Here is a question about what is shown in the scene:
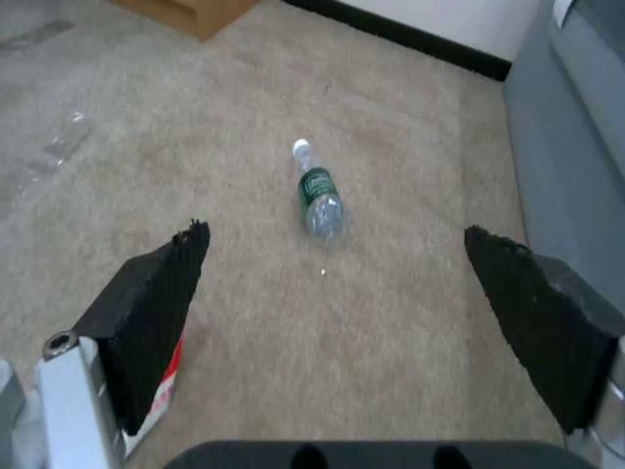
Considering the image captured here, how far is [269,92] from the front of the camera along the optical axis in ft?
2.414

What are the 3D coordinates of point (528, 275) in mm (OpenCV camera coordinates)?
(62, 8, 90)

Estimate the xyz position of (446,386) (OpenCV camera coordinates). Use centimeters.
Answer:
(16.8, 14.2, 39.3)

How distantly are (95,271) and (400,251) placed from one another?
43.9cm

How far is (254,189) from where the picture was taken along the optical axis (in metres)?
0.541

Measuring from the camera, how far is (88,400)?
0.060 m

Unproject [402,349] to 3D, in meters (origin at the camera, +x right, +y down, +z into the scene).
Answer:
(0.117, 0.112, 0.413)

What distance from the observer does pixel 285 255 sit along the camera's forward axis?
0.472 meters

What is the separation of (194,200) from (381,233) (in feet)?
1.010

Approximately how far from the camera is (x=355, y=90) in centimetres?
80.8

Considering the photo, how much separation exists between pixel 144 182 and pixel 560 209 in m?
0.653

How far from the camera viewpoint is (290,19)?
1013 mm

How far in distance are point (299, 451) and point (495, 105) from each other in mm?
1034

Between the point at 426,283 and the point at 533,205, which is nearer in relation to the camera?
the point at 426,283

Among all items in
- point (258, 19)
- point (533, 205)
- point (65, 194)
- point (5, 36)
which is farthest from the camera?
point (258, 19)

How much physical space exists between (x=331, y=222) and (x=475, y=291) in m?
0.240

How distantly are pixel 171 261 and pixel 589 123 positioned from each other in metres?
0.585

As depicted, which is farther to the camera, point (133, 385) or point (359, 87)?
point (359, 87)

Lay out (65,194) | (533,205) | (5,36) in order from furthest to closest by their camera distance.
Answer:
(5,36)
(533,205)
(65,194)

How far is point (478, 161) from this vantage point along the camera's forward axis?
70.7 cm

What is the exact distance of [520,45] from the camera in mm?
895

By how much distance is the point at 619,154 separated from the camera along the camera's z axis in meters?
0.381
